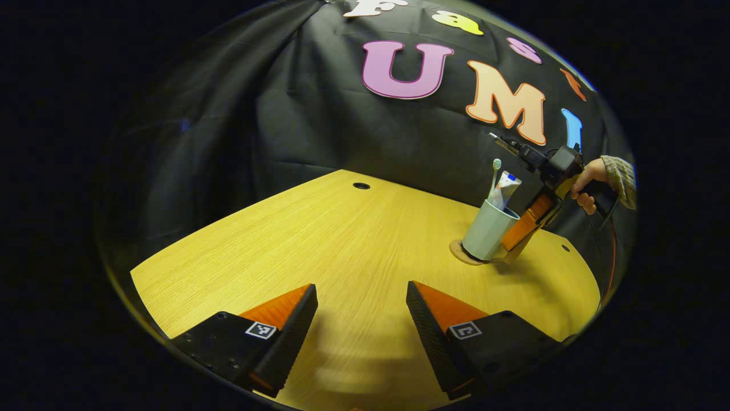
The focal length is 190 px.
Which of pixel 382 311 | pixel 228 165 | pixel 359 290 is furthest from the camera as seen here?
pixel 228 165

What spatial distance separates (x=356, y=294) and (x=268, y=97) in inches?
33.34

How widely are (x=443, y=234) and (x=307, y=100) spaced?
692 mm

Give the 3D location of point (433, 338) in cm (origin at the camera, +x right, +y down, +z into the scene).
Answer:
(3.8, 8.1, 7.4)

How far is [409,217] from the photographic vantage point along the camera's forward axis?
1.358 feet

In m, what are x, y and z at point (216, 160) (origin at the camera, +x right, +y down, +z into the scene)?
(-0.529, -0.209, 0.470)

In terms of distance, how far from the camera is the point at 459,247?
1.065 feet

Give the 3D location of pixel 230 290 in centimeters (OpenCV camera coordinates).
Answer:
(-15.1, 10.1, 14.6)

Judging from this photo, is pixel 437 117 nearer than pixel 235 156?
Yes

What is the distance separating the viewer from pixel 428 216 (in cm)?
44.0

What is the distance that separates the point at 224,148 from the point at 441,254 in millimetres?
763

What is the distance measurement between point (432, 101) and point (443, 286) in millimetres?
585

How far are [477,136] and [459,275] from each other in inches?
19.76

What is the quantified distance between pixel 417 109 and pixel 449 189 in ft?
1.08

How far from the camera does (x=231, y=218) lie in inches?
10.51

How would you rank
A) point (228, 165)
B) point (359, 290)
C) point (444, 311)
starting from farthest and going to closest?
point (228, 165)
point (359, 290)
point (444, 311)

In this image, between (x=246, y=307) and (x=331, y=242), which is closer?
(x=246, y=307)

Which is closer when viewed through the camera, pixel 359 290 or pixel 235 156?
pixel 359 290

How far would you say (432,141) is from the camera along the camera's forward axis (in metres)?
0.53

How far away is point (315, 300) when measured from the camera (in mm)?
136

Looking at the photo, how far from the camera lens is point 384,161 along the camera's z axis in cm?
62.3

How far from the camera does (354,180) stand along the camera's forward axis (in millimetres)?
599

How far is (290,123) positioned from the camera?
1.979 ft
